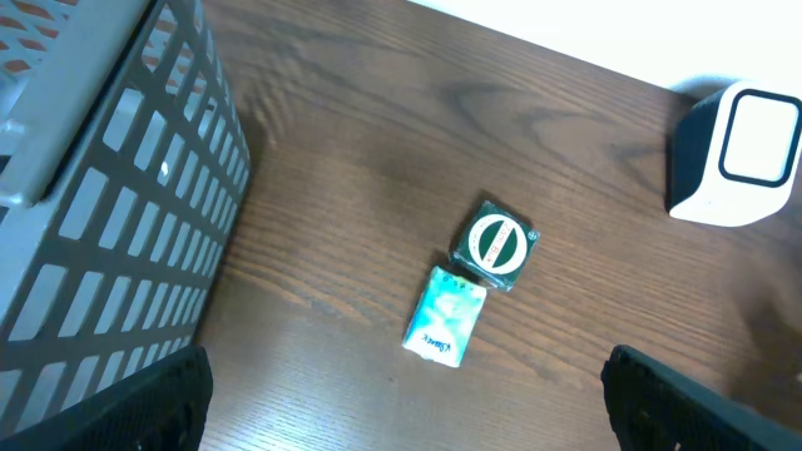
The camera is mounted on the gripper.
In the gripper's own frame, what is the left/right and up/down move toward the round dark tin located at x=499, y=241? To line the gripper up with the round dark tin located at x=499, y=241 in its own frame, it should move 0.088 metres right and 0.106 metres down.
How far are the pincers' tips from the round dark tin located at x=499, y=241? Something like 0.296 metres.
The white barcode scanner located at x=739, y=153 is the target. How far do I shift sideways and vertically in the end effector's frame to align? The sideways and vertical offset from the gripper's axis to the white barcode scanner located at x=739, y=153 is 0.311 metres right and 0.032 metres down.
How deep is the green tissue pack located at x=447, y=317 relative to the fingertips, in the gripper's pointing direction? 0.210 metres forward.
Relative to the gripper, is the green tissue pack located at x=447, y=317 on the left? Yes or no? No
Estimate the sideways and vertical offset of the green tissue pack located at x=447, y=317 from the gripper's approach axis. Aligning the claw with the green tissue pack located at x=447, y=317 in the gripper frame takes 0.038 metres right and 0.153 metres down.
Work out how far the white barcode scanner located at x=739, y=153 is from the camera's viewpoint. Maybe 0.373 metres.
